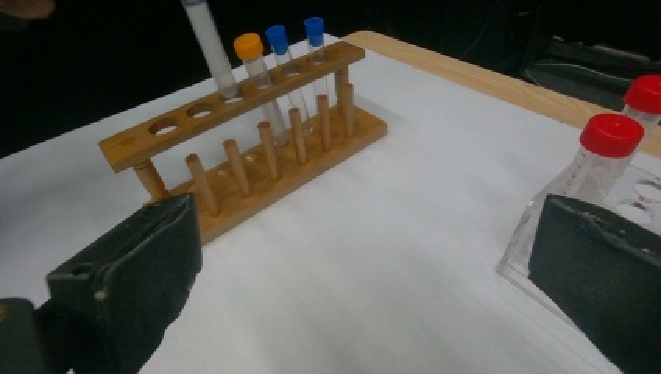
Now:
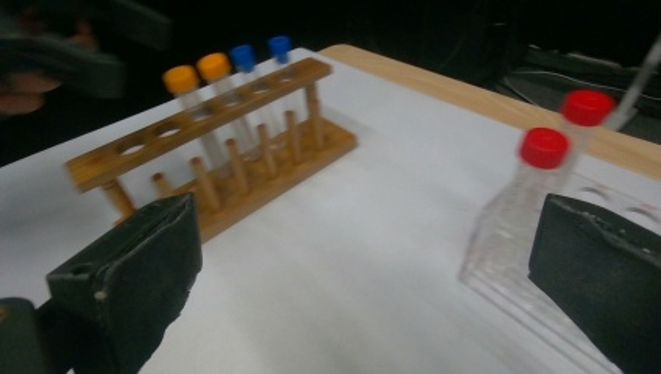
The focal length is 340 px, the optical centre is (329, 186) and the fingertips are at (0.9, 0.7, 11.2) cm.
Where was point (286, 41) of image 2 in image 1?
[320, 22]
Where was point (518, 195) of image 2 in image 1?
[573, 186]
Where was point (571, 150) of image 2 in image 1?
[643, 138]
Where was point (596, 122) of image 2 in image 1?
out of view
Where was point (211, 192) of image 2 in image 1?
[242, 176]
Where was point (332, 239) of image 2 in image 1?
[363, 227]
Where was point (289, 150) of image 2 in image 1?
[318, 136]
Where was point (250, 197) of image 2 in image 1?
[279, 182]
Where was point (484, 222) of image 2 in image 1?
[531, 212]
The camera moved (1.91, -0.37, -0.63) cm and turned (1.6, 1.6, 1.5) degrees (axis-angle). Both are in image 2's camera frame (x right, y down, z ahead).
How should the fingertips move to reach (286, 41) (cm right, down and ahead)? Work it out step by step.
Match in image 1: (320, 22)
Lens distortion: small
With the camera's turn undone = (320, 22) rotated by (-1.6, -1.6, -1.5) degrees = (307, 34)
Parallax in x = 307 − 286 = 21 px
Pixels from centre = 307 − 329 = -22 px
Depth = (focal length × move right − pixels from centre × move ahead) / parallax = (340 × 1.91 − (-22) × (-0.63)) / 21 = (649.4 − 13.86) / 21 = 635.54 / 21 = 30.3 cm
Right of the camera = (x − centre x) × depth / focal length = (286 − 329) × 30.3 / 340 = -3.8 cm
Down from the camera = (y − centre y) × depth / focal length = (41 − 186) × 30.3 / 340 = -12.9 cm
Offset = (right, down, depth) − fingertips = (-3.8, -12.9, 30.3) − (0.9, 0.7, 11.2) = (-4.7, -13.6, 19.1) cm
Is that point where the fingertips would close? no
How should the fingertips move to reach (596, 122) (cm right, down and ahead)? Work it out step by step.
Match in image 1: out of view, so can't triangulate
Estimated depth ≈ 17.9 cm
Right of the camera = (x − centre x) × depth / focal length = (596 − 329) × 17.9 / 340 = 14.1 cm
Down from the camera = (y − centre y) × depth / focal length = (122 − 186) × 17.9 / 340 = -3.4 cm
Offset = (right, down, depth) − fingertips = (14.1, -3.4, 17.9) − (0.9, 0.7, 11.2) = (13.2, -4.1, 6.7) cm
Is that point where the fingertips would close? no
